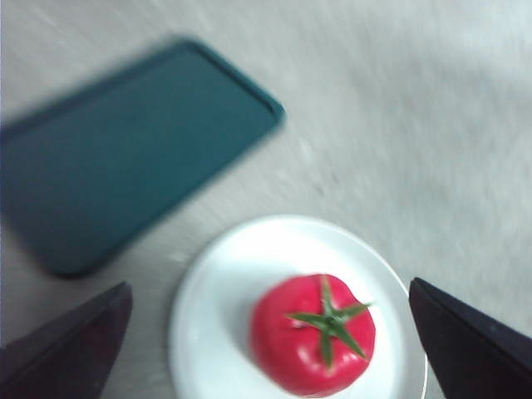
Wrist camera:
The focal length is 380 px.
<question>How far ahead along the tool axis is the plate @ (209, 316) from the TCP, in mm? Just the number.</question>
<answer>128</answer>
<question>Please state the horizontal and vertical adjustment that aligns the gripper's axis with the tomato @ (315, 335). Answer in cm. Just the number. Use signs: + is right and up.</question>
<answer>[2.6, -8.9]</answer>
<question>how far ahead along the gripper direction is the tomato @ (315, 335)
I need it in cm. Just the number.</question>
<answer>8.4</answer>
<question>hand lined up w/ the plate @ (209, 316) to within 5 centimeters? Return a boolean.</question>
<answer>false</answer>
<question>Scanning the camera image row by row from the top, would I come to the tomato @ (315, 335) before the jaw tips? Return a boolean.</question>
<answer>false</answer>
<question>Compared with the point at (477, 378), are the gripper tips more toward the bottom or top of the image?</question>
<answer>top</answer>
